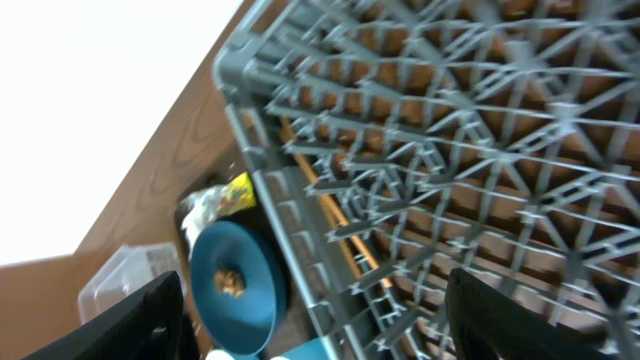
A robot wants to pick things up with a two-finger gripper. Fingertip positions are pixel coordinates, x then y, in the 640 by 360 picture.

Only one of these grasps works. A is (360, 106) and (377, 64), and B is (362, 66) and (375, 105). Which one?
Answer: A

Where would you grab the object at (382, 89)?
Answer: [[365, 103], [378, 69]]

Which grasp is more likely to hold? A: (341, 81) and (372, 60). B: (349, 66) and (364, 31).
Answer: B

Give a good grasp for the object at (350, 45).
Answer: [[343, 72], [367, 22]]

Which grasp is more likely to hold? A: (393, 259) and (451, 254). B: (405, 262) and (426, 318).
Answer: A

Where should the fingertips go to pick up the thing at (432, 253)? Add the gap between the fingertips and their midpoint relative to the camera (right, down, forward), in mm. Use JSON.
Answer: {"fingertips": [[395, 263], [448, 249]], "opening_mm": 61, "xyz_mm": [108, 82, 338]}

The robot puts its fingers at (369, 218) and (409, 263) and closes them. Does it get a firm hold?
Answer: No

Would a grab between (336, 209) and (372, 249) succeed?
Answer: Yes

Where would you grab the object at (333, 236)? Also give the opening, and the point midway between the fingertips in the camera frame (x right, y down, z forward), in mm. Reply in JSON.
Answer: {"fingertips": [[347, 215], [356, 245]], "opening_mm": 33, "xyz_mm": [39, 57, 360]}

